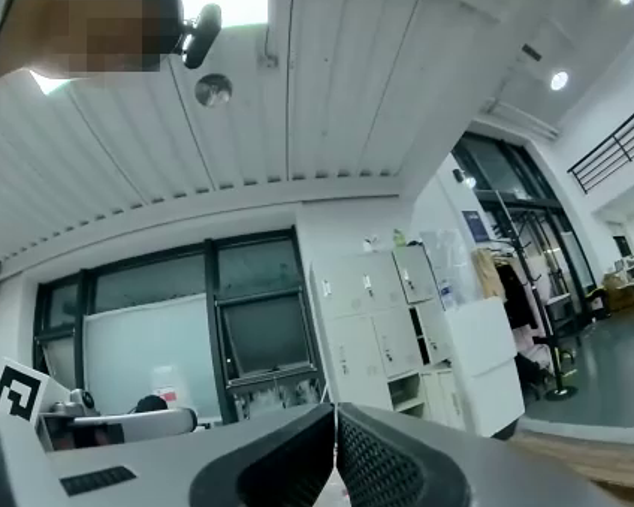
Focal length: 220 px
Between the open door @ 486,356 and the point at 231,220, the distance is 2.47 m.
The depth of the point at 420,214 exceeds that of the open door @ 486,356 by 1.18 m.
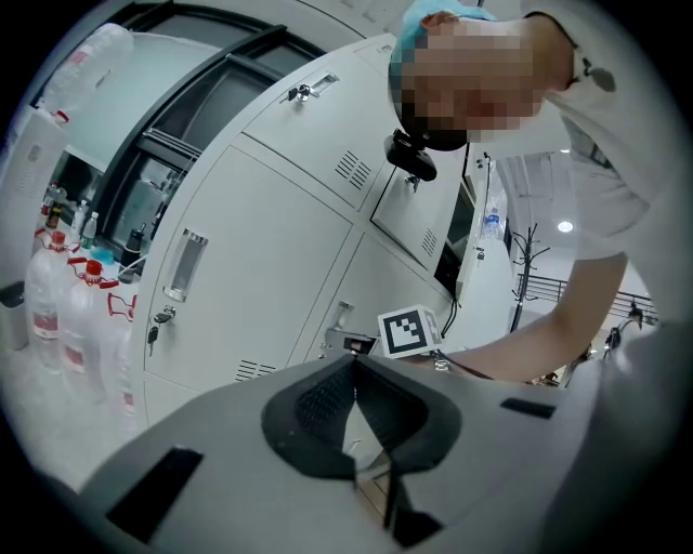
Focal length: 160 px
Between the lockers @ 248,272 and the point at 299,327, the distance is 0.13 m.
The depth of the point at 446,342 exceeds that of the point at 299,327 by 0.32 m.
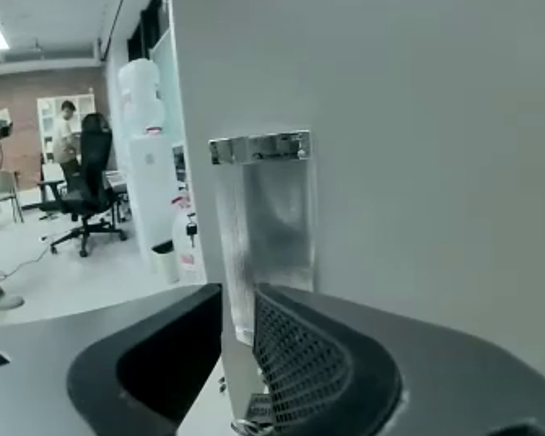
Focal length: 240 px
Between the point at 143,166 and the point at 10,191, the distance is 3.49 m.
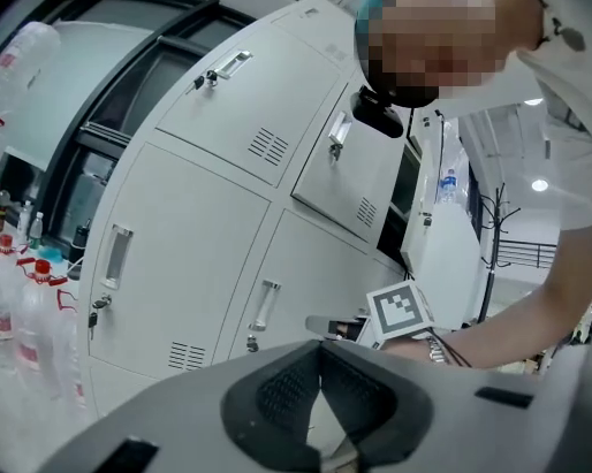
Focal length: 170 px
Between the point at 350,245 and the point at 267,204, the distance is 0.23 m.
